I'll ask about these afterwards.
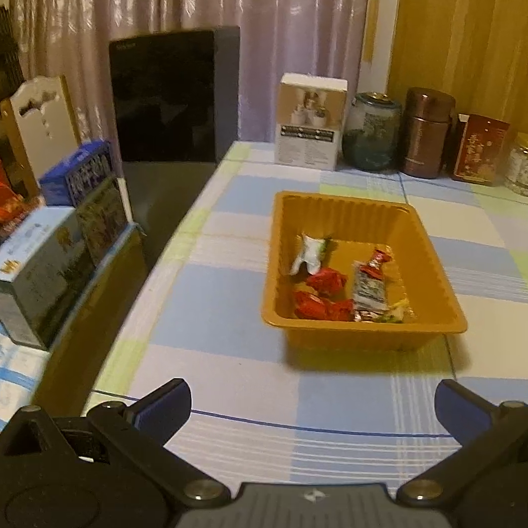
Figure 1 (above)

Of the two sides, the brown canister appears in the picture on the right.
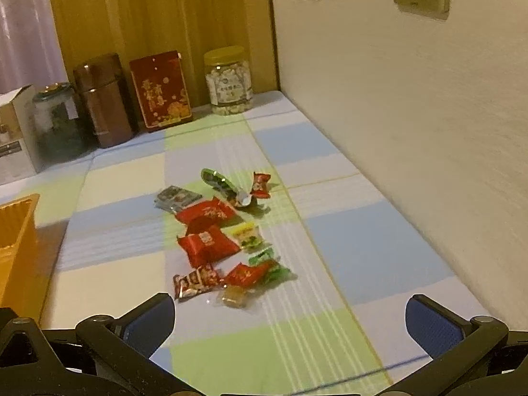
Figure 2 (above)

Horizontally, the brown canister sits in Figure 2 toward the left.
